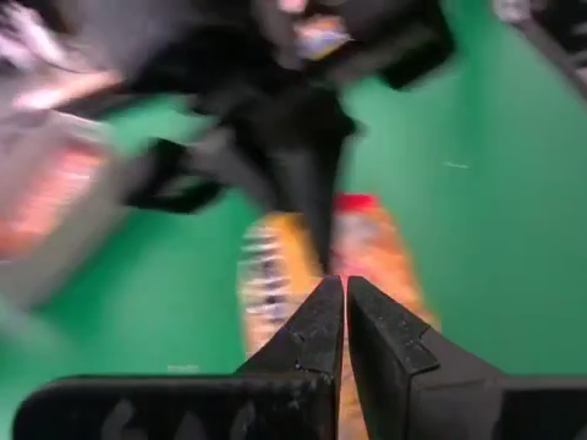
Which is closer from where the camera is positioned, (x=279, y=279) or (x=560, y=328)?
(x=279, y=279)

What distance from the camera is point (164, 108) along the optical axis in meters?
0.547

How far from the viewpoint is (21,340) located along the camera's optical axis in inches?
14.53

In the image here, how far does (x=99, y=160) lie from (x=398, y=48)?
33.8 cm

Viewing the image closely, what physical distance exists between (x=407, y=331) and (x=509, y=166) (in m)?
0.286

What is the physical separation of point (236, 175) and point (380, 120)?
0.244m

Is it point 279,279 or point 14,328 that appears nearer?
point 279,279

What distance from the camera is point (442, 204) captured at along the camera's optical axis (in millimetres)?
306

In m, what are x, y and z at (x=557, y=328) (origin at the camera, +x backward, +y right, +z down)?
(-0.226, 0.156, 0.064)

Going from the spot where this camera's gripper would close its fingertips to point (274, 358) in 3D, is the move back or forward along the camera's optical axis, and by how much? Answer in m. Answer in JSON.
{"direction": "back", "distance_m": 0.047}

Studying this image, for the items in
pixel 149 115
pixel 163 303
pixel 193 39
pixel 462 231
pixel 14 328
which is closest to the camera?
pixel 193 39

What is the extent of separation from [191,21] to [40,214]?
1.131 ft

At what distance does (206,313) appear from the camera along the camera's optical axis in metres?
0.317

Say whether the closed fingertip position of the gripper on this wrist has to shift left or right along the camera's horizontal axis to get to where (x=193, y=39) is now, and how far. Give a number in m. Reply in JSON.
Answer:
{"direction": "left", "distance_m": 0.054}

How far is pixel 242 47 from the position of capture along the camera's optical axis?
17.7cm

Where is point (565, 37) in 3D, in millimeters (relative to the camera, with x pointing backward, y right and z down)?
(-545, 386, -259)

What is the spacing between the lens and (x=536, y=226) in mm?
268

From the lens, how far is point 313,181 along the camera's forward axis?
174 mm

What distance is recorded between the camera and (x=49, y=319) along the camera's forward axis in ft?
1.222

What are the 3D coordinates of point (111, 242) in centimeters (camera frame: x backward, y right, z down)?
(-41.1, -18.6, 2.3)

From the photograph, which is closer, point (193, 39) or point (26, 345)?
point (193, 39)

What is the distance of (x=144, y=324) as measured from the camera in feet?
1.087

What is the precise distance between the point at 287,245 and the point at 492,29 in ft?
1.284

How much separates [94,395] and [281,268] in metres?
0.135

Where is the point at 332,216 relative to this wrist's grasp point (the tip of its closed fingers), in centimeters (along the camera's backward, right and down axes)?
(-6.8, 0.3, -2.1)

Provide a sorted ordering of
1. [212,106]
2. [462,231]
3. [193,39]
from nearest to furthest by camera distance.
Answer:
[193,39] < [212,106] < [462,231]

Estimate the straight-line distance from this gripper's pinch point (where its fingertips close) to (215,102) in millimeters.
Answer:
122
